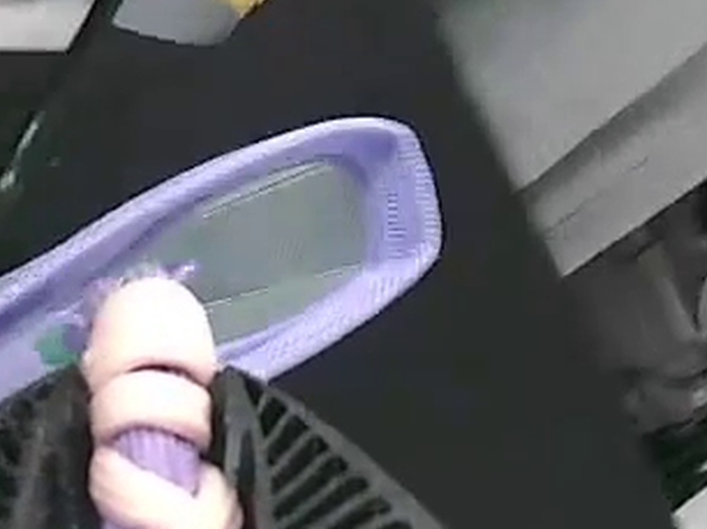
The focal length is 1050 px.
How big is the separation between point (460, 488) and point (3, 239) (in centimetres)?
22.3

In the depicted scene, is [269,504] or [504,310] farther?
[504,310]

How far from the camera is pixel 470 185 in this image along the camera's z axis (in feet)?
1.678

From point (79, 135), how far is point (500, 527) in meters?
0.246

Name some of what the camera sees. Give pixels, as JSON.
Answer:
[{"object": "purple pouch", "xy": [289, 243]}]

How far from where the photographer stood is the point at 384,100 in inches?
19.45

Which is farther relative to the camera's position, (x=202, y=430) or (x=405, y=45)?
(x=405, y=45)

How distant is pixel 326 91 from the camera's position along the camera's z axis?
476mm

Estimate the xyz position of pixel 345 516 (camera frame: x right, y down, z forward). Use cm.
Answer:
(-0.1, 2.5, 10.5)

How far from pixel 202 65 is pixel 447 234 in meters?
0.140

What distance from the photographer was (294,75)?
46.8 centimetres

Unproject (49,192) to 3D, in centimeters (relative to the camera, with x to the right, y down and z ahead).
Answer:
(-11.4, -2.7, 38.5)

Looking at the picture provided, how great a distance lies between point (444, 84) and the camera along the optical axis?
0.519m

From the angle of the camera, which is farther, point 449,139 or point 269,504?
point 449,139

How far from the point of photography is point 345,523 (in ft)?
0.343

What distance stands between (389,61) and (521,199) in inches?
3.75

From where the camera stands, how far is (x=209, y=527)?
11.4 cm

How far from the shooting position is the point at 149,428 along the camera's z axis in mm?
121
